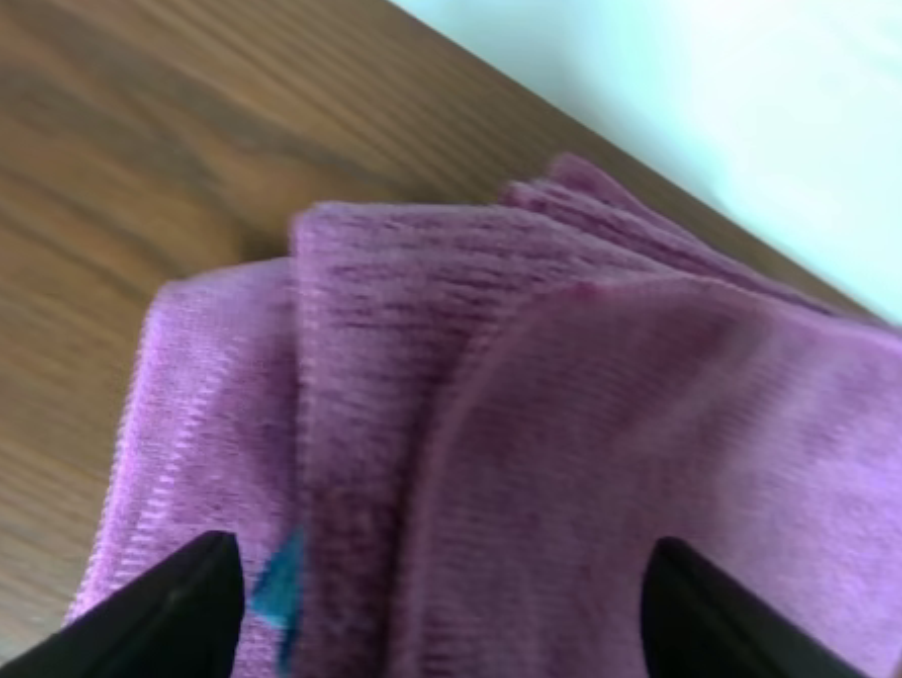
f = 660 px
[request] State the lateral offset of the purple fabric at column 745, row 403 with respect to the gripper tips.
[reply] 2.4 in right or so.
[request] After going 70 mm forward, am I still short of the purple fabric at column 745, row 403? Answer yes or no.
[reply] no
